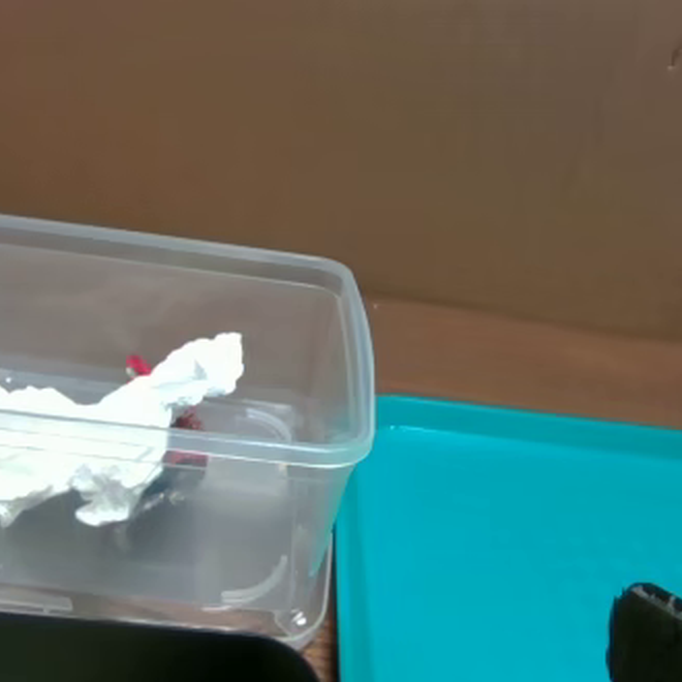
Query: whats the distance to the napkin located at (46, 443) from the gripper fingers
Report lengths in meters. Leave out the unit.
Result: 0.162
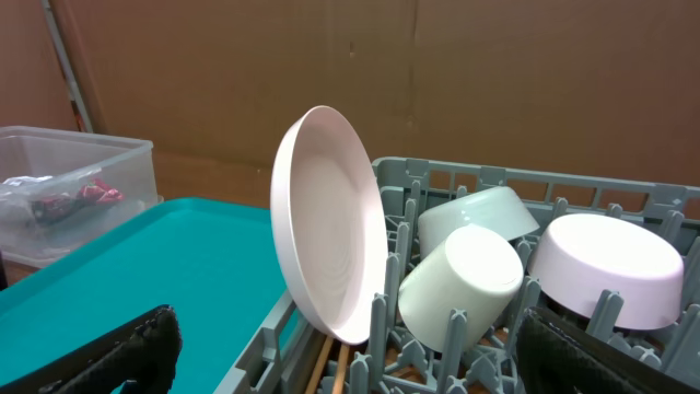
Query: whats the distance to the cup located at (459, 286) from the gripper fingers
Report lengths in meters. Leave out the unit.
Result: 0.158
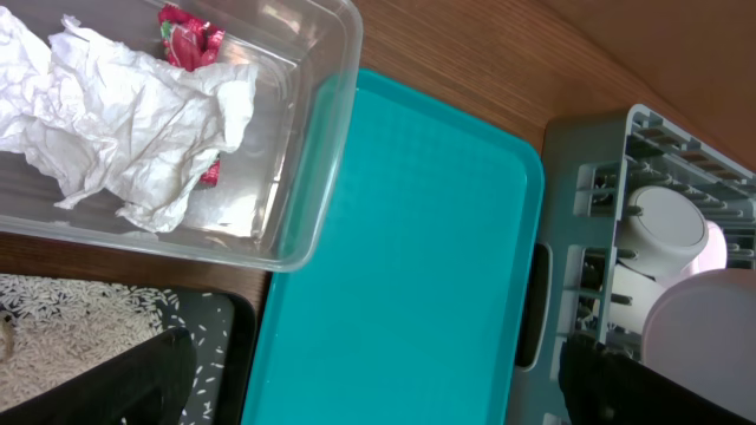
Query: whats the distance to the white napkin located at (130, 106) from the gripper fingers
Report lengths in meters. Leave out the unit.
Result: 0.243
